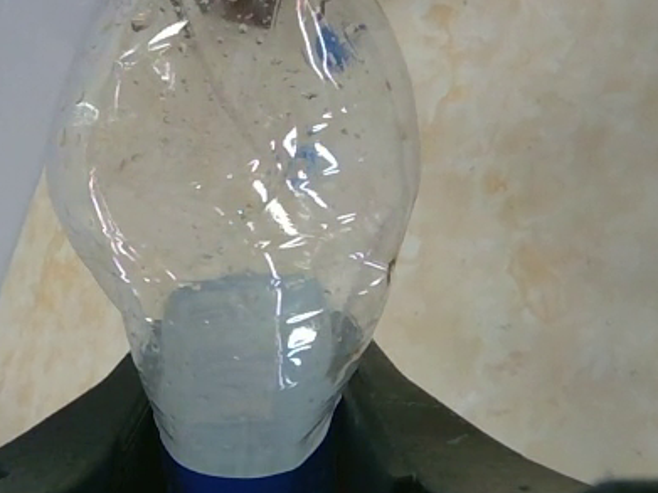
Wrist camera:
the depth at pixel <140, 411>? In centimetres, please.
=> 9.5
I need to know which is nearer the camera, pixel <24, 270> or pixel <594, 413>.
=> pixel <594, 413>
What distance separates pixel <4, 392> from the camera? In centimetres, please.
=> 64.0
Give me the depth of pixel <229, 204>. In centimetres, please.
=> 8.9
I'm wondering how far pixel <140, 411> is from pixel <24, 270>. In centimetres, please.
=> 63.8
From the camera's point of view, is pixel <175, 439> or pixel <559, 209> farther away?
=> pixel <559, 209>
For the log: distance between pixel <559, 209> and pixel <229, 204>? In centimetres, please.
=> 27.9
